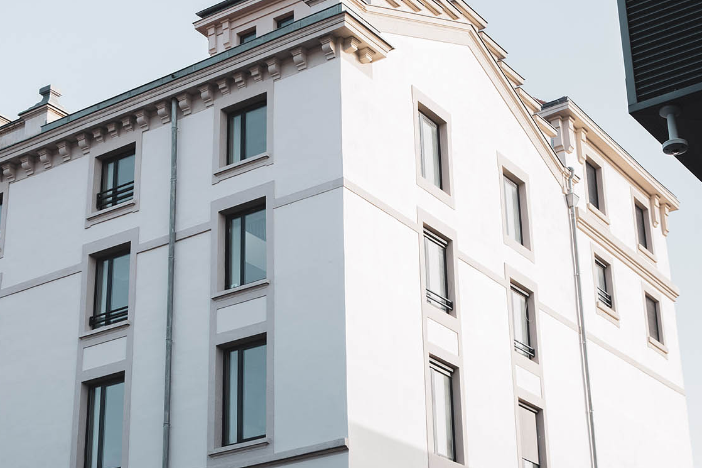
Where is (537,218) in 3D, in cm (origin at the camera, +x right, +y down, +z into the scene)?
(473, -40, 3130)

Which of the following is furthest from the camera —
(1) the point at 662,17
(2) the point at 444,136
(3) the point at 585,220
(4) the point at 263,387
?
(3) the point at 585,220

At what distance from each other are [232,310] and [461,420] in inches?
207

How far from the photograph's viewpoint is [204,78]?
87.2ft

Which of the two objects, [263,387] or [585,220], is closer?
[263,387]

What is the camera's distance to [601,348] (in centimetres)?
3261

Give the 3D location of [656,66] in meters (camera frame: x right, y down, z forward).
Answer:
(2.76, -1.52, 11.20)

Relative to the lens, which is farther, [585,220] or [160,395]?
[585,220]

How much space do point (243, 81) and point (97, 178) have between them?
14.2 feet

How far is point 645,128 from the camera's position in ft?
37.5

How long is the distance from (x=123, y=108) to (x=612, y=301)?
14769 mm

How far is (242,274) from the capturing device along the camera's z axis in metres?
25.1

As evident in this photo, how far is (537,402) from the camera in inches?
1120

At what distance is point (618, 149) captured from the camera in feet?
120

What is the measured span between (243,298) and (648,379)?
15.1 metres

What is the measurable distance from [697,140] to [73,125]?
63.9 ft

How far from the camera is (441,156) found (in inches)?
1114

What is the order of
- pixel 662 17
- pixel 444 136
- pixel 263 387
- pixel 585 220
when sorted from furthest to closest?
pixel 585 220, pixel 444 136, pixel 263 387, pixel 662 17

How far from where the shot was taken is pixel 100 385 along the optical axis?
26.0 meters

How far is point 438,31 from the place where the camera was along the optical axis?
96.2 feet

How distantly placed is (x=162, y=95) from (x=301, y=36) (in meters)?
3.62

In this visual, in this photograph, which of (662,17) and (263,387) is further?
(263,387)

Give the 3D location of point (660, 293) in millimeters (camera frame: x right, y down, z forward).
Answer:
(9464, 1801, 37606)
